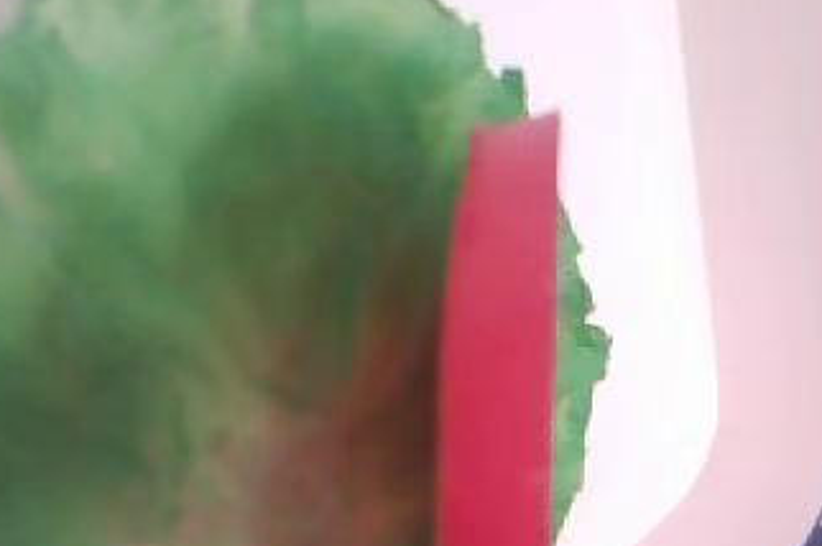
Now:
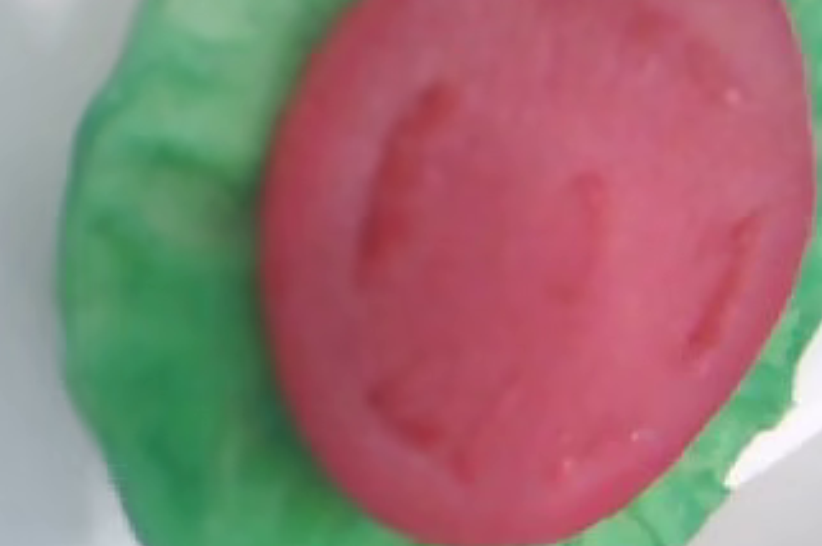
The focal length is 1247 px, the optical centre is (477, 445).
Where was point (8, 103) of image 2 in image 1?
out of view
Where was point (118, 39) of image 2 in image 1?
out of view
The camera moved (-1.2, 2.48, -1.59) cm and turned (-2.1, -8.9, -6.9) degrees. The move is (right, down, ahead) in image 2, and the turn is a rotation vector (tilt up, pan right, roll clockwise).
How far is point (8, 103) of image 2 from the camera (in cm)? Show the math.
In image 1: out of view, so can't triangulate
Depth by eye ≈ 13.7 cm
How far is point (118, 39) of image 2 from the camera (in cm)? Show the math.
In image 1: out of view, so can't triangulate
Depth by eye ≈ 14.1 cm
